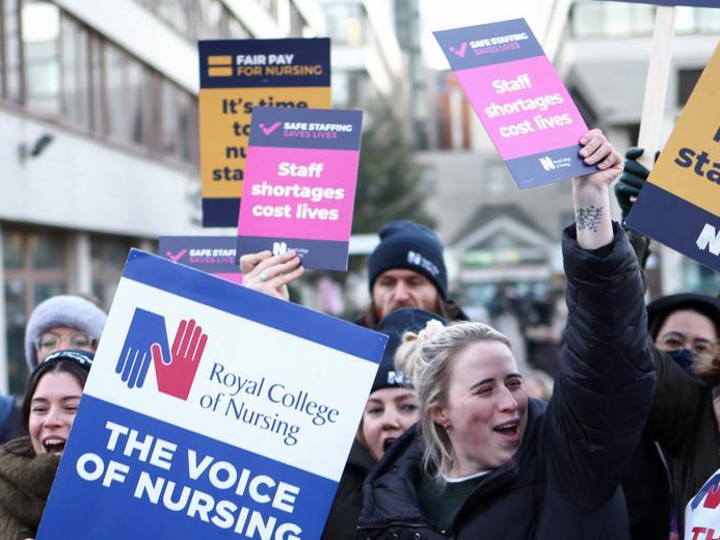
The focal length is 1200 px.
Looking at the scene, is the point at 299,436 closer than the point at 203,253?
Yes

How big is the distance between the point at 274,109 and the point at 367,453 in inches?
50.3

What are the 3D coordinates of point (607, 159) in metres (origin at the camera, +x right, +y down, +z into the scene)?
(0.65, -0.29, 3.18)

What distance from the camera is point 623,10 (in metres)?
40.1

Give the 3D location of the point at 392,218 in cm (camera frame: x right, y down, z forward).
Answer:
(102, -162, 3811)

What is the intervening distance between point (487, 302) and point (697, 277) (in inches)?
610

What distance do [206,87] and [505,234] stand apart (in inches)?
2802

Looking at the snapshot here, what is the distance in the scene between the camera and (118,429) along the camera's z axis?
3.10 meters

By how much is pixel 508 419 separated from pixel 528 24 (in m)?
1.24

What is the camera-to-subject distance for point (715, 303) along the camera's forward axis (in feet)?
15.8

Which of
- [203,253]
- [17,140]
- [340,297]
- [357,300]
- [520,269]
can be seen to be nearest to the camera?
[203,253]

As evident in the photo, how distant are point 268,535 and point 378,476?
46cm

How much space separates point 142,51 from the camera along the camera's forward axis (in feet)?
78.6

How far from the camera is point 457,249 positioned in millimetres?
74119

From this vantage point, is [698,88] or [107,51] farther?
[107,51]

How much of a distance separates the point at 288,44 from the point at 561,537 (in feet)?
10.2

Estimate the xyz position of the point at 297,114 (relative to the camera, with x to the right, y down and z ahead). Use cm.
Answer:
(-22, -56, 431)

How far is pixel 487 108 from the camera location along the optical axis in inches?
141

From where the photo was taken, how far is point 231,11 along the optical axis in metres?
32.0

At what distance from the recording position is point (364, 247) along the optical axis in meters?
21.2

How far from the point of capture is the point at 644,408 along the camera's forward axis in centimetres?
307

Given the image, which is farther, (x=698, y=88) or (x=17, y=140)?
(x=17, y=140)

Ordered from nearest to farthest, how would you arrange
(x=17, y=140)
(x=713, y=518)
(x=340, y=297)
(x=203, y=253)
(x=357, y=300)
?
(x=713, y=518)
(x=203, y=253)
(x=17, y=140)
(x=340, y=297)
(x=357, y=300)
